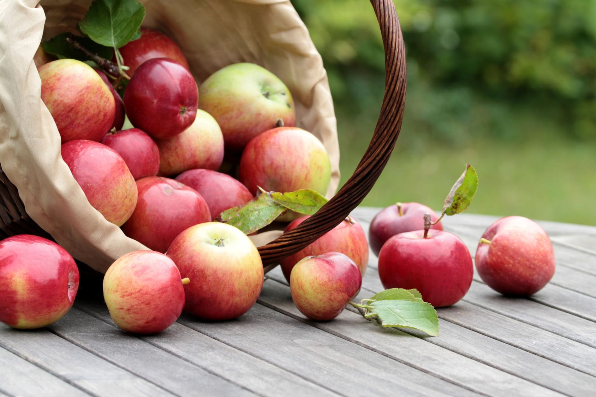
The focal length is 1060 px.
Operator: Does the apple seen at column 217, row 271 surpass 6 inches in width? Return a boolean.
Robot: false
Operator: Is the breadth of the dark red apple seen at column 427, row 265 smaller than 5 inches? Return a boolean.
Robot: true
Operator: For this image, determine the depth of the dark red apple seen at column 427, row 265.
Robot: The camera sees the dark red apple seen at column 427, row 265 at a depth of 33 inches.
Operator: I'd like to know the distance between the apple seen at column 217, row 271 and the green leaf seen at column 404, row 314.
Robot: The apple seen at column 217, row 271 and the green leaf seen at column 404, row 314 are 6 inches apart.
